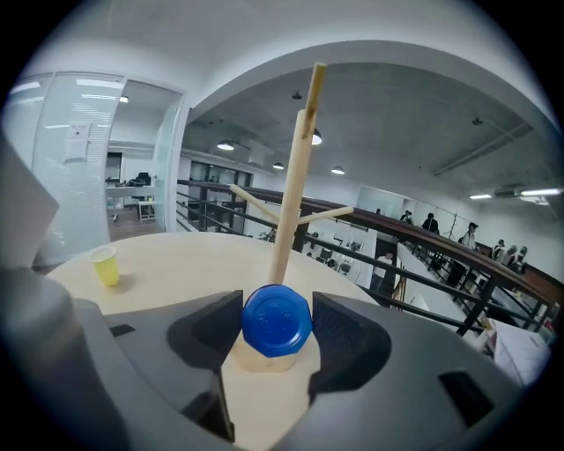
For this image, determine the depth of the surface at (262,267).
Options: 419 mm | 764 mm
419 mm
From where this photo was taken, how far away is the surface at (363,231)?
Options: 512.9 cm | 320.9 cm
512.9 cm
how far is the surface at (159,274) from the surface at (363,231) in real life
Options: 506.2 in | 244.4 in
244.4 in
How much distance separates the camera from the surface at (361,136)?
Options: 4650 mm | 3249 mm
3249 mm
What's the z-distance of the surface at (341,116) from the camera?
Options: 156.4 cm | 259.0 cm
259.0 cm
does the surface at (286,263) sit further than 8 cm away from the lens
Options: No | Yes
Yes
